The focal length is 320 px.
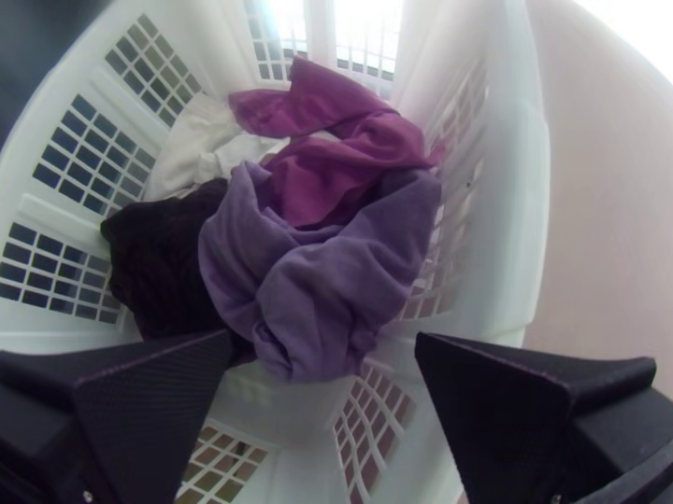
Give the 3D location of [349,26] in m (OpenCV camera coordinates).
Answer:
(0.018, -0.262, 0.308)

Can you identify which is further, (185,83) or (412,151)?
(185,83)

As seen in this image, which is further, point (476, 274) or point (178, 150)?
point (178, 150)

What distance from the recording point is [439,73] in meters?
0.268

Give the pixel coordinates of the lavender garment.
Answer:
(326, 281)

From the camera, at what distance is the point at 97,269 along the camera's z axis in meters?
0.299

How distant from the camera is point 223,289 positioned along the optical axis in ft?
0.785

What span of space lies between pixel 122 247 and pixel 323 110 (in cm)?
28.3

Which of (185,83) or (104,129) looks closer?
(104,129)

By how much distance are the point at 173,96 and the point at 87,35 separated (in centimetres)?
15.3

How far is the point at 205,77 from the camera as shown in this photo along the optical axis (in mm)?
374

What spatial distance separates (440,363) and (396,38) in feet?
1.138

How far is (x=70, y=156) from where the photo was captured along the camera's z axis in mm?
231

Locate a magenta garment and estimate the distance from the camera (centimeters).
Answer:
[344, 149], 26.0 centimeters

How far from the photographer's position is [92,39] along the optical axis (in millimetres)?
205

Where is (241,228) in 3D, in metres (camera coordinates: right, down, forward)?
(-0.071, -0.018, 0.234)

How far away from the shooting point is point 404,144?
0.258 m

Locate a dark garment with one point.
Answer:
(161,252)

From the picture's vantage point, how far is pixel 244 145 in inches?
14.42

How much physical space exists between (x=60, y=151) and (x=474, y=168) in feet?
1.160

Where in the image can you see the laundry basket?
(508,140)
